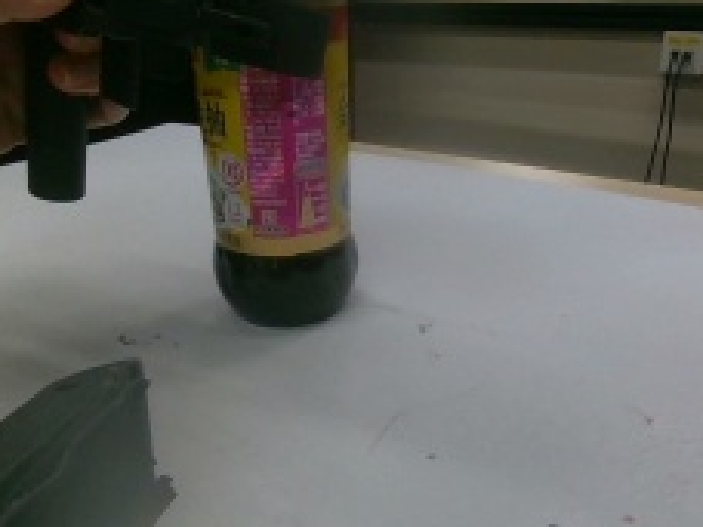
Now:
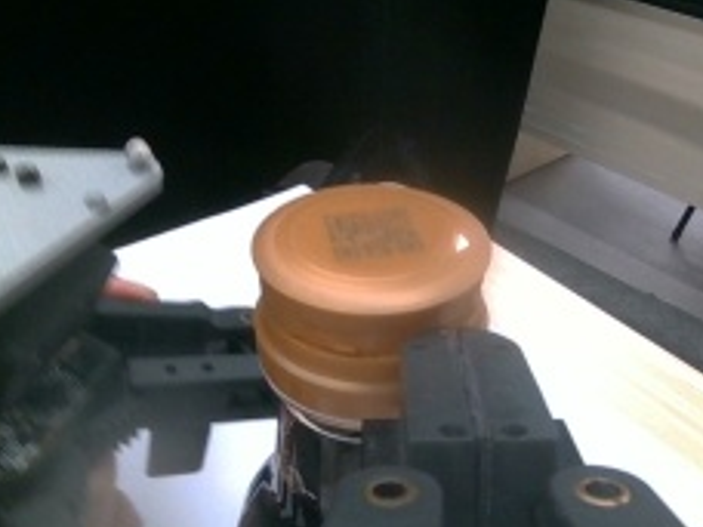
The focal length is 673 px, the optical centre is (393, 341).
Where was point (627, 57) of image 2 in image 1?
[429, 97]
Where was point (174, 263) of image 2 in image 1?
hidden
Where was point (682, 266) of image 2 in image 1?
hidden
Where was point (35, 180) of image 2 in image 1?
out of view
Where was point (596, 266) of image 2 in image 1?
hidden
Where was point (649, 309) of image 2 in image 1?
hidden
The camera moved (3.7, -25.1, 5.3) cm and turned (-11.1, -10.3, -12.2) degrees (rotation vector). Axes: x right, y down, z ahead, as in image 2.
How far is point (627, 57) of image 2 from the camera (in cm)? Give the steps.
In image 1: (429, 97)
Lens distortion: small
Corrected for the turn = (429, 97) rotated by (11.1, 10.3, 12.2) degrees = (636, -46)
Disparity in y = -46 - 57 = -103 px
Pixels from centre = -46 - 341 = -387 px
Depth = (focal length × move down - pixels from centre × move ahead) / disparity = (673 × (-25.1) - (-387) × 5.3) / (-103) = (-16892.3 - (-2051.1)) / (-103) = -14841.2 / (-103) = 144.1 cm
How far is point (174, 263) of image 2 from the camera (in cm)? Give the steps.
In image 1: hidden, so can't triangulate
Estimated depth ≈ 51.8 cm
